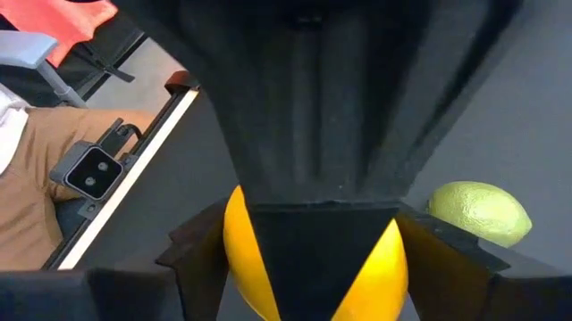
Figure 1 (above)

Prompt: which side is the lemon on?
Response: Right

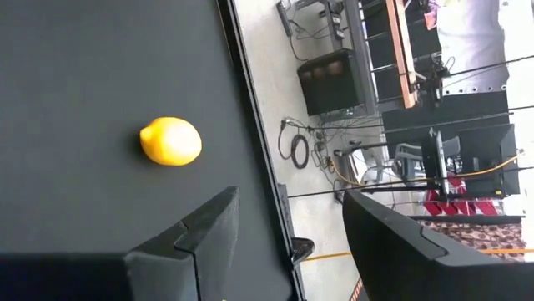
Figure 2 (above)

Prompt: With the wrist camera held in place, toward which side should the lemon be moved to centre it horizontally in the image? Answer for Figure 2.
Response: Right

